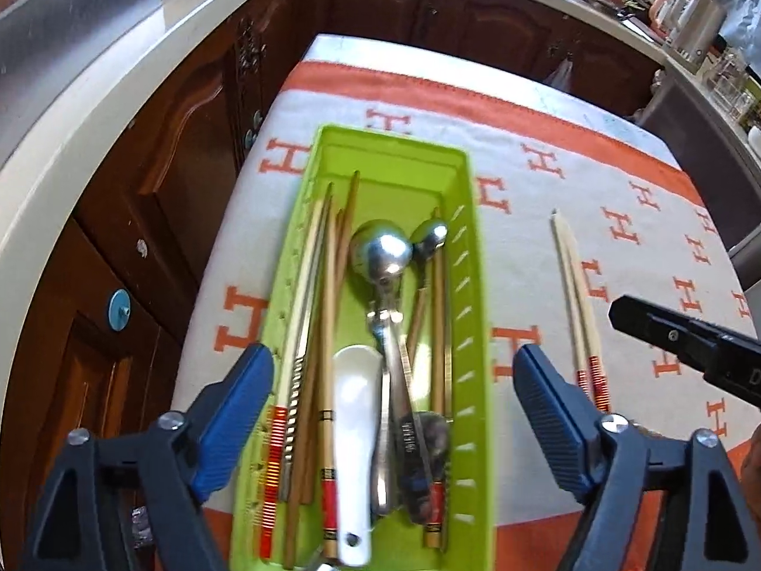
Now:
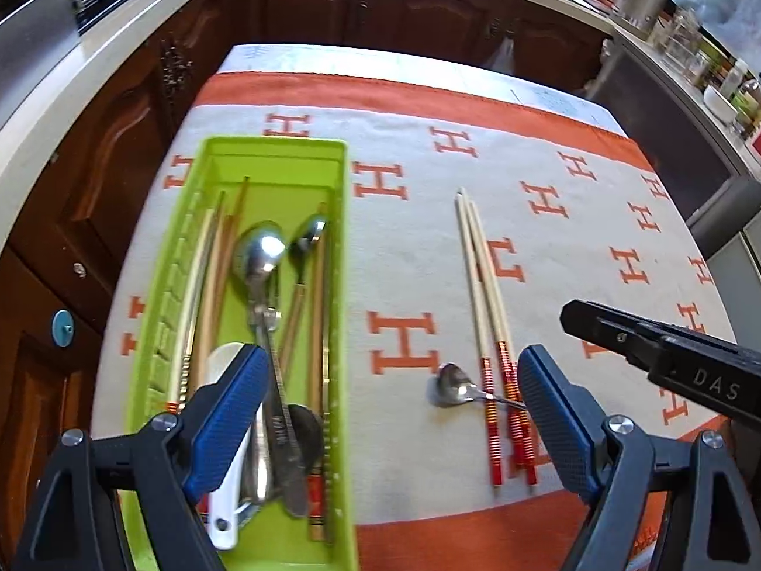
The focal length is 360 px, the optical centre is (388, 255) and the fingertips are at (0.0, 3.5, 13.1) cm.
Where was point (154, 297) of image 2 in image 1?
[278, 289]
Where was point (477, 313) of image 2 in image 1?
[574, 328]
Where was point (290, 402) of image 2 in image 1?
[420, 410]
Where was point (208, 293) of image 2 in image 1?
[325, 290]
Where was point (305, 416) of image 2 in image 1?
[437, 424]
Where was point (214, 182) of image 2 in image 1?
[323, 173]
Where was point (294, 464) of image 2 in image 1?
[423, 472]
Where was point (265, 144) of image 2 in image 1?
[382, 141]
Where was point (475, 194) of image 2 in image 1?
[567, 215]
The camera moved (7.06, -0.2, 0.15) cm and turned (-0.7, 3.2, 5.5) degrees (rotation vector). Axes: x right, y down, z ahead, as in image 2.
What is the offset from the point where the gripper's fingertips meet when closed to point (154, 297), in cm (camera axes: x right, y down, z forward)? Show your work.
Match in image 1: (278, 289)
Lens distortion: too large to triangulate
Depth ≈ 17.4 cm
Right of the camera ≈ -13.5 cm
Down from the camera ≈ 2.4 cm
Offset = (right, down, depth) − fingertips = (-13.5, 2.4, 17.4) − (0.0, 3.5, 13.1) = (-13.5, -1.1, 4.3) cm
Would closing now pinch that exact spot? no
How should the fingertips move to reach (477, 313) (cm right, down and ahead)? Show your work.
Match in image 1: (574, 328)
Lens distortion: too large to triangulate
Depth ≈ 25.8 cm
Right of the camera ≈ 6.6 cm
Down from the camera ≈ 4.3 cm
Offset = (right, down, depth) − fingertips = (6.6, 4.3, 25.8) − (0.0, 3.5, 13.1) = (6.6, 0.8, 12.7) cm
Would closing now pinch that exact spot? no
